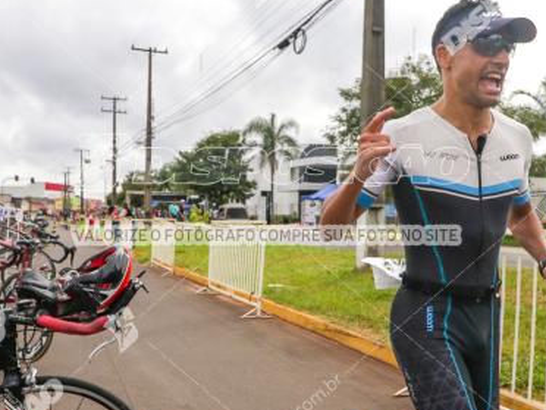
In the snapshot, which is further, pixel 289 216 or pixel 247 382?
pixel 289 216

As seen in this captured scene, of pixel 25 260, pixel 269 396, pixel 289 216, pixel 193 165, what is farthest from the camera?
pixel 193 165

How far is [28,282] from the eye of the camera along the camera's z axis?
2.20 meters

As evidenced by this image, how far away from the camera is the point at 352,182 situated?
208 cm

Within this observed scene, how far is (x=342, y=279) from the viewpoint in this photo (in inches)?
392

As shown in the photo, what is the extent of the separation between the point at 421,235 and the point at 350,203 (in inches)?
11.8

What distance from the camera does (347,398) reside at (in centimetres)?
457

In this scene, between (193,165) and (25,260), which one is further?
(193,165)

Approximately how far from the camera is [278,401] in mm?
4460

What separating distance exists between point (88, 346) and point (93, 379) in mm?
1404

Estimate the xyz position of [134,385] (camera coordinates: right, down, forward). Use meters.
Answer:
(-1.12, 1.46, 4.77)

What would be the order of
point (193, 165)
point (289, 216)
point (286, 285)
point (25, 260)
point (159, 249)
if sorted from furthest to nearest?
point (193, 165) > point (289, 216) > point (159, 249) > point (286, 285) > point (25, 260)

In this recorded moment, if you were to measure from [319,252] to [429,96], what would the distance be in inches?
869

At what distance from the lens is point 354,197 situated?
210cm

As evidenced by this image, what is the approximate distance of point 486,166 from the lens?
7.25 ft

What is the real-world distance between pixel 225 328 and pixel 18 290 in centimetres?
526

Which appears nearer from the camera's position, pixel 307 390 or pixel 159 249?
pixel 307 390

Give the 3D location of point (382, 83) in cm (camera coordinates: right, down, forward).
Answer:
(183, -203, 1022)

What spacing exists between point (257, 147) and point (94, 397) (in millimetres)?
52400

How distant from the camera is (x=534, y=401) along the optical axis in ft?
13.4

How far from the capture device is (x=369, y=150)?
1933 millimetres

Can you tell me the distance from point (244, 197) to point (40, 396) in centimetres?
6419

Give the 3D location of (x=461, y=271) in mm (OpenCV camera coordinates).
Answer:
(665, 237, 2122)
